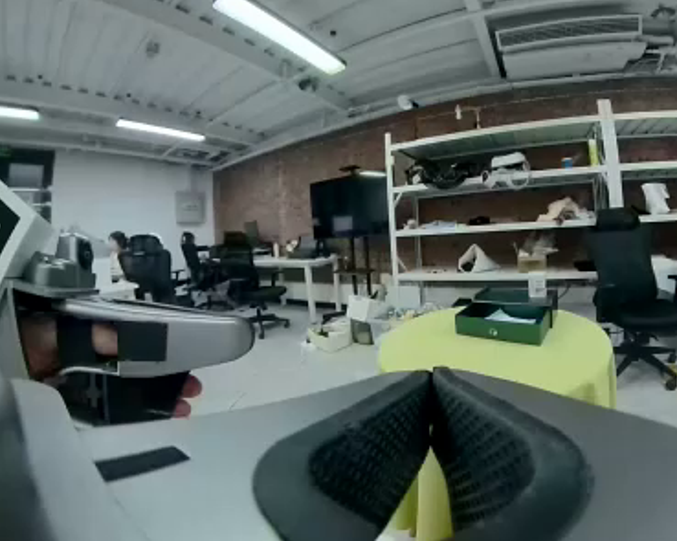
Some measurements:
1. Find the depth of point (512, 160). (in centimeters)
approximately 190.7cm
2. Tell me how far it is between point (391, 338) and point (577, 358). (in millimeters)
approximately 513mm
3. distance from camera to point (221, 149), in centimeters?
approximately 531.1cm
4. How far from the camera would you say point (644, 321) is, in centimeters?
approximately 96.0cm
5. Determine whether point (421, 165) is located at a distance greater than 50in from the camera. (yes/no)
yes
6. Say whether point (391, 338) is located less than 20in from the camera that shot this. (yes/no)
no
